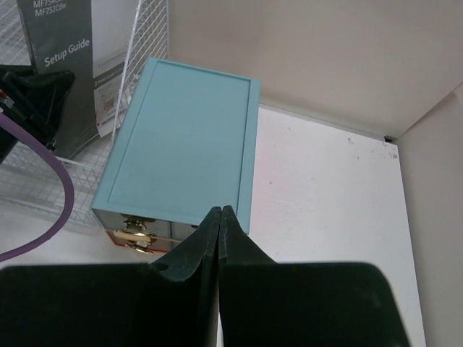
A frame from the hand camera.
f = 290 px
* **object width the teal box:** 159 mm.
